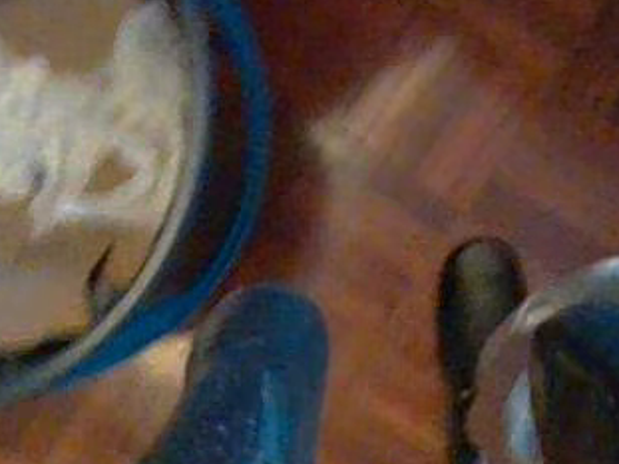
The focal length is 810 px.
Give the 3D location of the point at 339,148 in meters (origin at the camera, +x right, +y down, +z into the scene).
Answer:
(0.024, -0.067, 0.660)

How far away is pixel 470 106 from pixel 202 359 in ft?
1.952

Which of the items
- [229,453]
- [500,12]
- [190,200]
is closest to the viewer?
[229,453]

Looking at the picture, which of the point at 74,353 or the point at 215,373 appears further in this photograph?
the point at 74,353

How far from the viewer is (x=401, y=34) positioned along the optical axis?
2.151ft

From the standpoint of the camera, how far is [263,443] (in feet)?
0.213

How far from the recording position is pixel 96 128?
53.4 cm

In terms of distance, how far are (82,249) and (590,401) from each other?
44.2cm

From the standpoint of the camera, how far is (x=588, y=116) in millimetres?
636

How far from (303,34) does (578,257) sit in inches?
11.29

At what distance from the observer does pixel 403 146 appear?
0.654m

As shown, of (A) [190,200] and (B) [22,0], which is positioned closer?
(A) [190,200]

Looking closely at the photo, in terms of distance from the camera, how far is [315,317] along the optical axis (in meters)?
0.095

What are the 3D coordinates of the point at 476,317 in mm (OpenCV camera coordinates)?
(126, 66, 600)

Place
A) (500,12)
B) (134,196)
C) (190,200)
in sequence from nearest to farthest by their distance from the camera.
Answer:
(190,200), (134,196), (500,12)

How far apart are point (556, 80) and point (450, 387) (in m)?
0.260

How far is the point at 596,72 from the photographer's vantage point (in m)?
0.636

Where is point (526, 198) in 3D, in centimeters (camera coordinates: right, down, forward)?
(17.4, -2.7, 64.0)

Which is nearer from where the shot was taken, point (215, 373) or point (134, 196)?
point (215, 373)

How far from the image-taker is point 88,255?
1.594 ft

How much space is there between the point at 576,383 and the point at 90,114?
490 millimetres

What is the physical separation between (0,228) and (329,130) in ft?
0.859

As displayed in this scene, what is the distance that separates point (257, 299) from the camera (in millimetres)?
92
